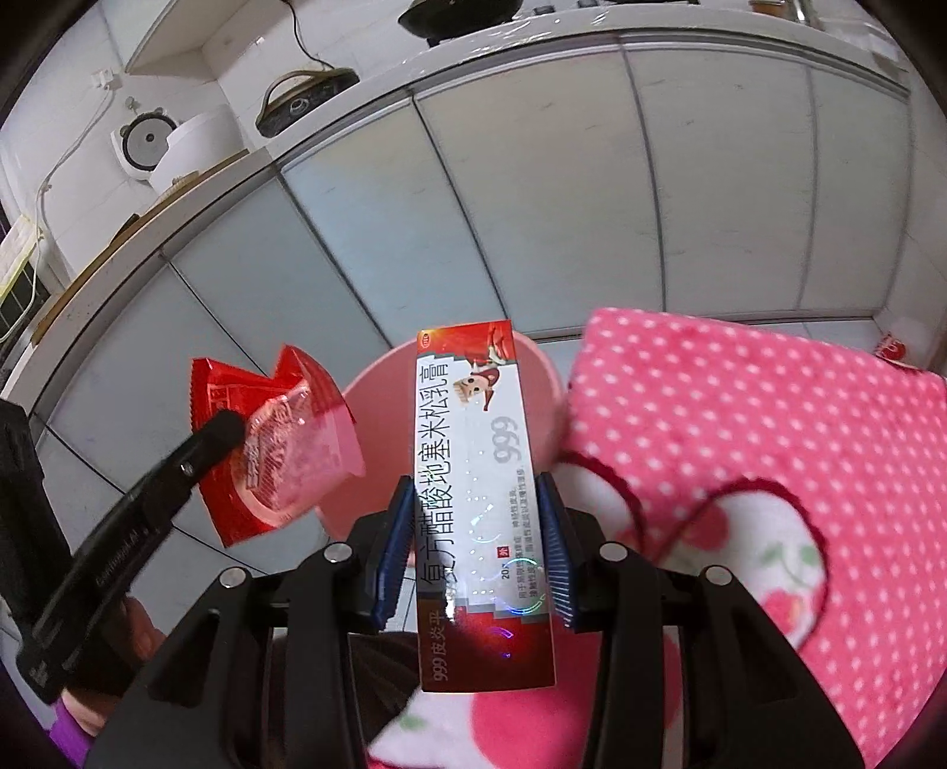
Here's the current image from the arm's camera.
From the point of view of a person staring straight into this camera, is the red wrapper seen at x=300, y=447 toward their right or left? -> right
Which side of centre would the red wrapper appear on in a copy of this photo wrongly mirrored left-to-right twice, right or left? -> left
